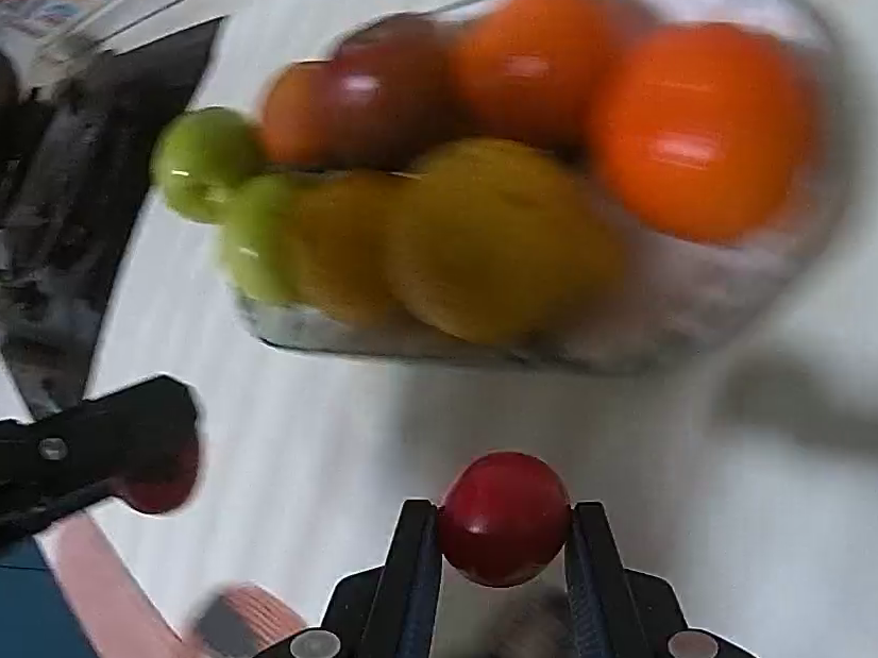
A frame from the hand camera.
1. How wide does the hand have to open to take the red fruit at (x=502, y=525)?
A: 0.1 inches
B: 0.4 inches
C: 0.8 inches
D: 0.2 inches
C
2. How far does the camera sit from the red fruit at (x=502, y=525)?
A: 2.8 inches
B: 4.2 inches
B
